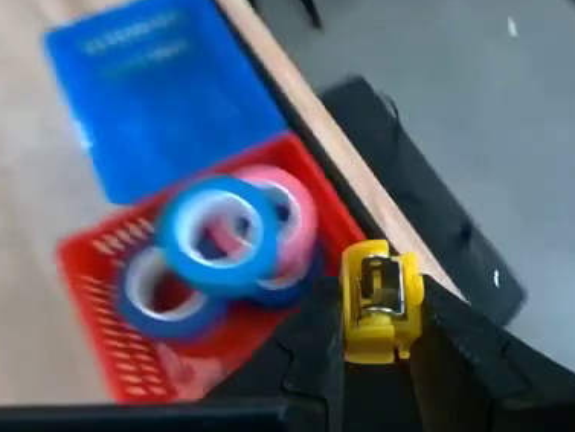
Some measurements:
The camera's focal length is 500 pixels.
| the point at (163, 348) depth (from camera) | 0.31 m. |
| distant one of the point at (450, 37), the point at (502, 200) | The point at (450, 37). |
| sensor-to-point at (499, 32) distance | 1.51 m. |
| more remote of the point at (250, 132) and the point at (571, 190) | The point at (571, 190). |
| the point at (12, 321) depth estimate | 0.33 m. |
